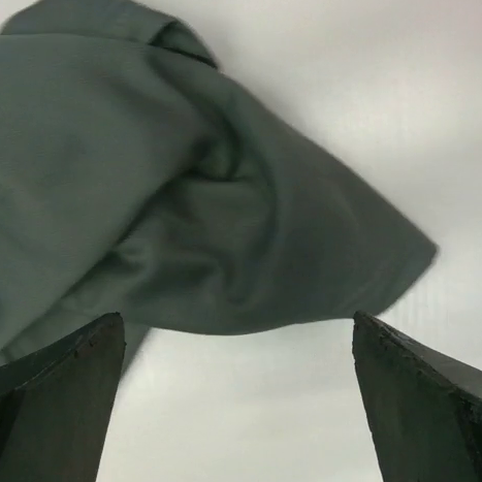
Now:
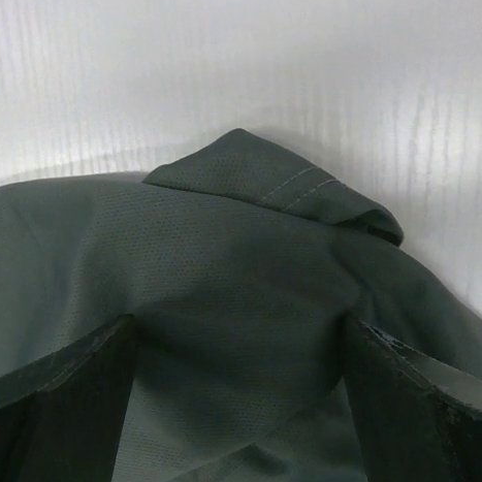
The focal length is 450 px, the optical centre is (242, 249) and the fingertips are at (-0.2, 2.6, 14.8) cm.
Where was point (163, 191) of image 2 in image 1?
[5, 38]
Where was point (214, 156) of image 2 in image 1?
[40, 6]
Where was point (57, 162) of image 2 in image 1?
out of view
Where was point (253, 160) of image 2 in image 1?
[69, 3]
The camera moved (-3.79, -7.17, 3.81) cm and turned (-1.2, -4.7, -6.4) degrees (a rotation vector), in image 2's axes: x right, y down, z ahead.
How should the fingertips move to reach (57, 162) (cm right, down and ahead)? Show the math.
In image 1: out of view, so can't triangulate
Estimated depth: about 17.2 cm
Right of the camera = (x - centre x) * depth / focal length = (57 - 242) * 17.2 / 450 = -7.1 cm
Down from the camera = (y - centre y) * depth / focal length = (162 - 249) * 17.2 / 450 = -3.3 cm
Offset = (right, down, depth) - fingertips = (-7.1, -3.3, 17.2) - (-0.2, 2.6, 14.8) = (-6.9, -5.9, 2.4) cm
Between the fingers? no
